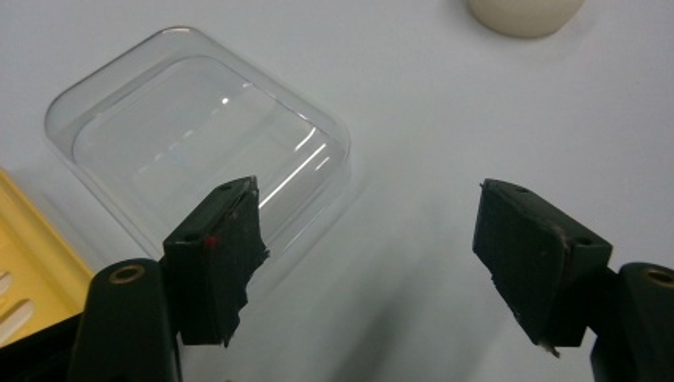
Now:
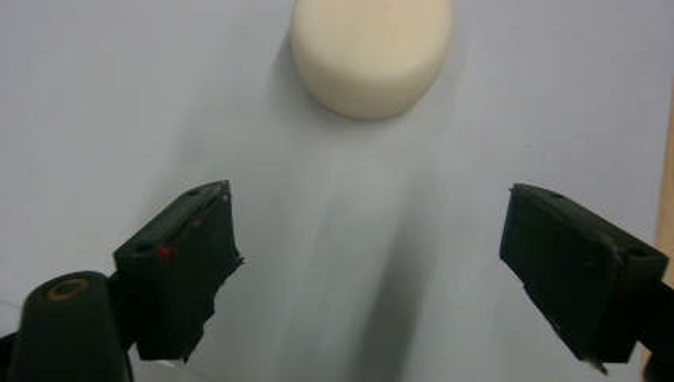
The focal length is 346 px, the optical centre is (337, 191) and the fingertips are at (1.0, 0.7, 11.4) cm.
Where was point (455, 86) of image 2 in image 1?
[584, 35]
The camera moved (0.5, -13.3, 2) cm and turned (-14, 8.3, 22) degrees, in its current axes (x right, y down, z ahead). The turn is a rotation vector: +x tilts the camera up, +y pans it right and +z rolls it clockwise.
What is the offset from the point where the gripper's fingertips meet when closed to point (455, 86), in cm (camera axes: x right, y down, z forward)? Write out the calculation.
Same point in image 1: (584, 35)
Lens distortion: small
Corrected for the turn = (584, 35) rotated by (14, -8.3, -22) degrees = (455, -148)
Disparity in y = -148 - 86 = -234 px
Pixels from centre = -148 - 191 = -339 px
Depth = (focal length * move down - pixels from centre * move ahead) / disparity = (346 * (-13.3) - (-339) * 2) / (-234) = (-4601.8 - (-678)) / (-234) = -3923.8 / (-234) = 16.8 cm
Right of the camera = (x - centre x) * depth / focal length = (455 - 337) * 16.8 / 346 = 5.7 cm
Down from the camera = (y - centre y) * depth / focal length = (86 - 191) * 16.8 / 346 = -5.1 cm
Offset = (right, down, depth) - fingertips = (5.7, -5.1, 16.8) - (1.0, 0.7, 11.4) = (4.7, -5.8, 5.4) cm
Between the fingers? no
